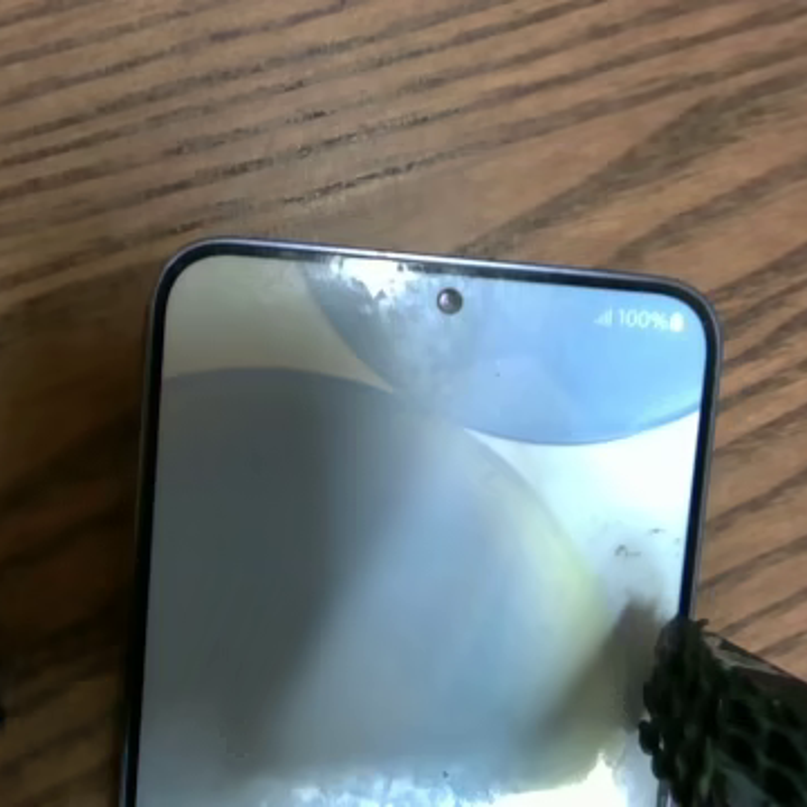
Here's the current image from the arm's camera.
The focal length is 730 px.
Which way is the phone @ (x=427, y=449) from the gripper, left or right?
right
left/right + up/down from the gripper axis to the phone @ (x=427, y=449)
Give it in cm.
right 1.4, up 2.7
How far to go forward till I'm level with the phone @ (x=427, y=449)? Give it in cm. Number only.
1.0
